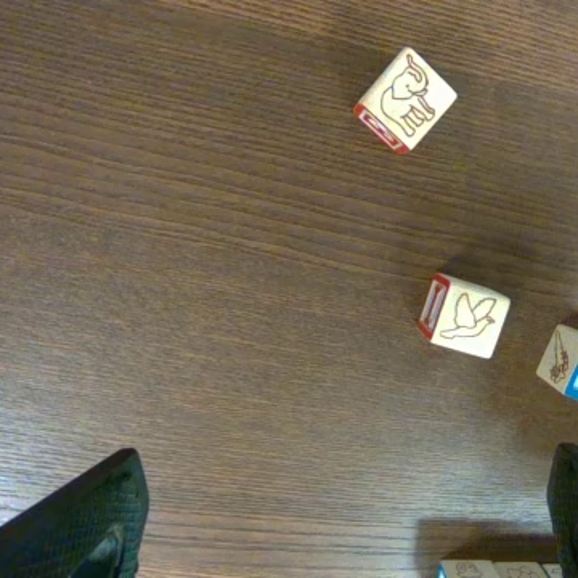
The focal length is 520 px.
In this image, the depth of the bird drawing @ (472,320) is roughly 238 mm.
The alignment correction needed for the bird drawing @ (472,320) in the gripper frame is 56 mm to the right and 45 mm down.
